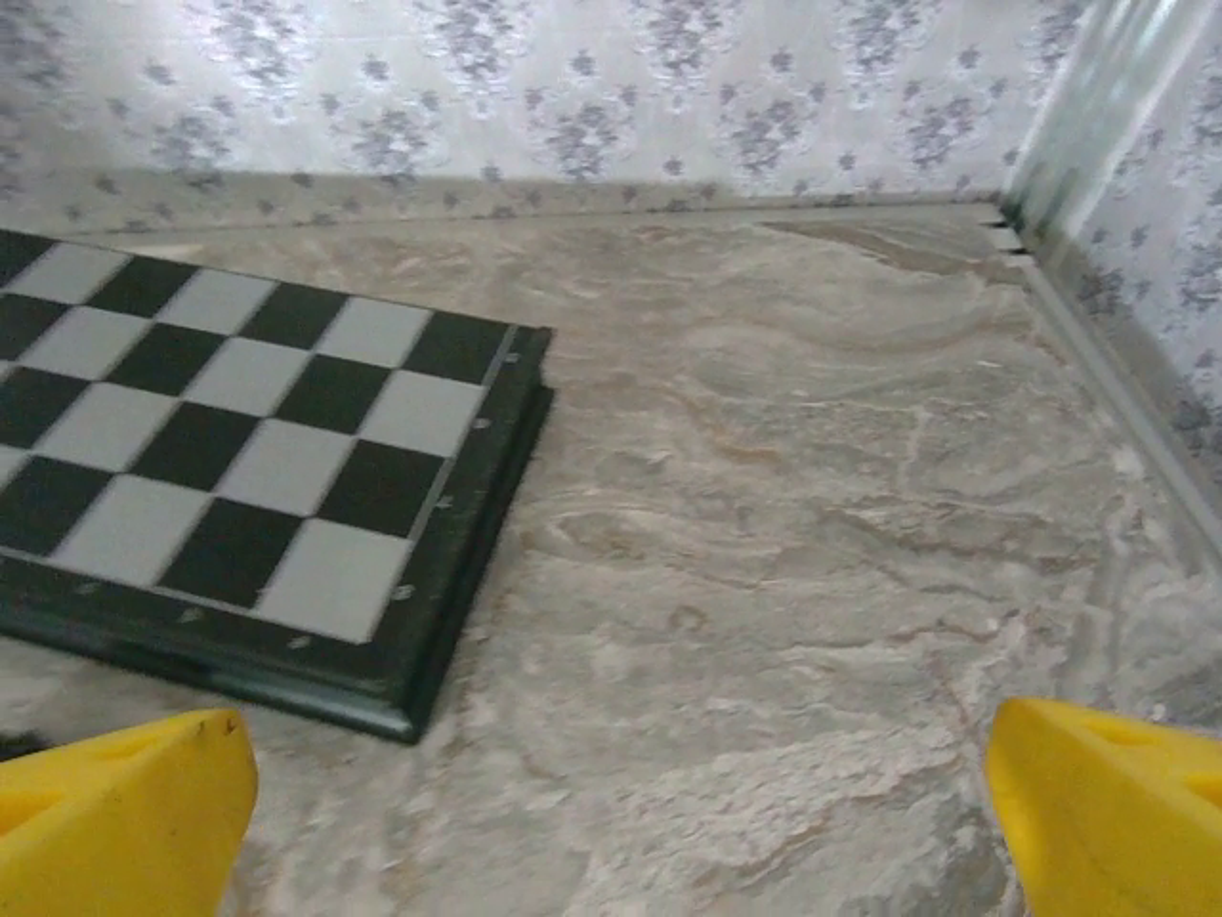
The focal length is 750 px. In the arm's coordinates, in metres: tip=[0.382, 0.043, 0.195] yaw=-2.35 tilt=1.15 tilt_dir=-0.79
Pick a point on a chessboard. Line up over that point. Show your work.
Chessboard: at (260, 472)
Going straight down, the gripper lands: below the picture
Gap right in the picture ≈ -0.134 m
Gap up in the picture ≈ 0.150 m
Picture right, in the arm's axes = (cos(yaw), sin(yaw)) = (cos(-2.35), sin(-2.35)) = (-0.703, -0.711)
Picture up, in the arm's axes = (-sin(yaw), cos(yaw)) = (0.711, -0.703)
Move = gap right · picture right + gap up · picture up = -0.134 · (-0.703, -0.711) + 0.150 · (0.711, -0.703) = (0.201, -0.010) m
Target = tip + move = (0.382, 0.043) + (0.201, -0.010) = (0.583, 0.033) m
Length of the move = √(0.201² + (-0.010)²) = 0.201 m
Already lined up (within 0.02 m)? 0.201 ≥ 0.02, so no
